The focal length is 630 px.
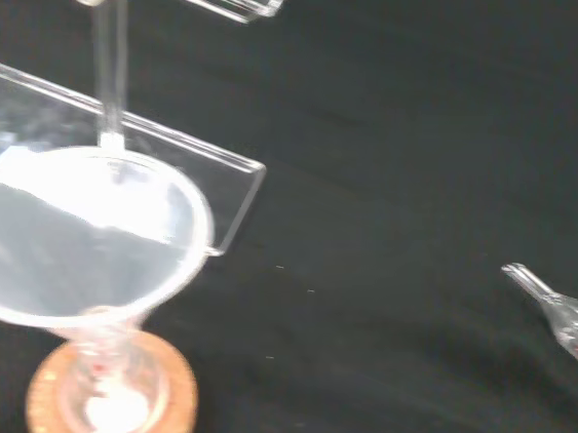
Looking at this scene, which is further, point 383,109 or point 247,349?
point 383,109

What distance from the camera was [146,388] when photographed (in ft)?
1.001

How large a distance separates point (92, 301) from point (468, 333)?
26.3cm

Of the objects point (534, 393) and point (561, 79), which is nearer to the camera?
point (534, 393)

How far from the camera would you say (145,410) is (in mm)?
305

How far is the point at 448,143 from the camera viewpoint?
1.807 ft

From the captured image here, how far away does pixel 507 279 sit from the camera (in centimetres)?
46.0

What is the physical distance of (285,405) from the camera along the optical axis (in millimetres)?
359

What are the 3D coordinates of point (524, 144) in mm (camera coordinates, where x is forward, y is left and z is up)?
(574, -214, 66)

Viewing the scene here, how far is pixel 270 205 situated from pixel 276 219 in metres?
0.013

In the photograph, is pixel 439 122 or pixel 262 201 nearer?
pixel 262 201

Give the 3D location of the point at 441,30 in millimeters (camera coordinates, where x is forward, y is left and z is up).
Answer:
(677, -164, 200)

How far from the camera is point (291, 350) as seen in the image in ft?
1.258

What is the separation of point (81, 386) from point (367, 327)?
185 mm

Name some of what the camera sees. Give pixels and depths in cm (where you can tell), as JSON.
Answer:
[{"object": "clear funnel", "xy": [74, 239]}, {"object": "cork ring", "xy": [110, 420]}, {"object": "clear two-tier tube rack", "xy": [184, 153]}, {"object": "small round-bottom flask", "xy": [108, 389], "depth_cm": 28.5}, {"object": "small clear scoop", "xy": [575, 329]}]

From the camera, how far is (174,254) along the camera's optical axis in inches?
9.33

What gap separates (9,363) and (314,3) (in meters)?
0.470

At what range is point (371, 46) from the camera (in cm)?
62.8
